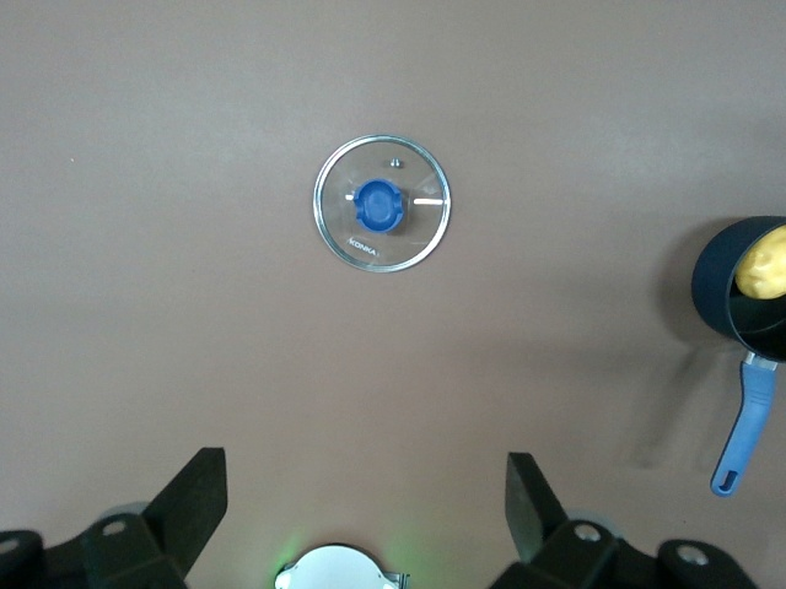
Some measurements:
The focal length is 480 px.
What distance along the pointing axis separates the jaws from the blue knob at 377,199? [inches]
15.9
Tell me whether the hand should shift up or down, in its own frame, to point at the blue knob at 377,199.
up
